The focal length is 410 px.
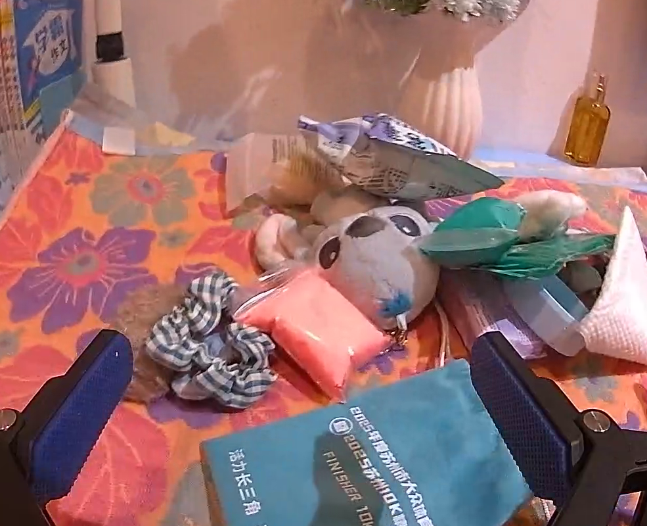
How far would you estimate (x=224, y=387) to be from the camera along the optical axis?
15.8 cm

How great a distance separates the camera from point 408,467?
0.14 meters

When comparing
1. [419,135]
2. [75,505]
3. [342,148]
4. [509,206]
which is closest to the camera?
[75,505]

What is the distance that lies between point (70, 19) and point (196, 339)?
1.349 feet

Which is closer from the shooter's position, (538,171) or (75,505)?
(75,505)

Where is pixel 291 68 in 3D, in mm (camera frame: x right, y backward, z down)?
(-35, -427, -223)

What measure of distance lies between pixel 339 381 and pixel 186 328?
7.2 centimetres

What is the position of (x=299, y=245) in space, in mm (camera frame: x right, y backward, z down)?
(-15, -251, -11)

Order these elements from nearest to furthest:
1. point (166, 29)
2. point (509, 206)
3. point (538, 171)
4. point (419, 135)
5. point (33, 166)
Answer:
1. point (509, 206)
2. point (419, 135)
3. point (33, 166)
4. point (166, 29)
5. point (538, 171)

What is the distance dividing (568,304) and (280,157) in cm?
23.0

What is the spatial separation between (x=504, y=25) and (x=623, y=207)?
10.27 inches

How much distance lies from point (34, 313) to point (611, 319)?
32.2cm

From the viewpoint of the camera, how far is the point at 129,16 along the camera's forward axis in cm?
36.6

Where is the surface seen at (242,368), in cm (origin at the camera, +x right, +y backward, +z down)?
(-3.5, -17.2, 4.7)

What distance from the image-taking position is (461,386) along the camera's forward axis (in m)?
0.18

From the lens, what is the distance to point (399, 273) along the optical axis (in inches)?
7.82

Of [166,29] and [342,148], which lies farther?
[166,29]

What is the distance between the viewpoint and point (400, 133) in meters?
0.21

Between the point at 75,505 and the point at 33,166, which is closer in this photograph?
the point at 75,505

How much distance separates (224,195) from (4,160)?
241 mm

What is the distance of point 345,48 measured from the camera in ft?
1.36

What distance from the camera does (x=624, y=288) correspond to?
174 millimetres

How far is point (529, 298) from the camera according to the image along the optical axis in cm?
19.4
